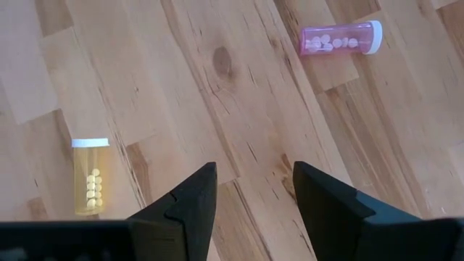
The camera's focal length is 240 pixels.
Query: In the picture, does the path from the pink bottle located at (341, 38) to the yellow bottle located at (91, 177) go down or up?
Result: Down
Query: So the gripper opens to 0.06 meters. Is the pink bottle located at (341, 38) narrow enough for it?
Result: Yep
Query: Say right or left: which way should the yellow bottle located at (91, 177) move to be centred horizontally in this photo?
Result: Right
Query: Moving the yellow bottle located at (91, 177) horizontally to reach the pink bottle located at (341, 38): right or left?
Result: Right
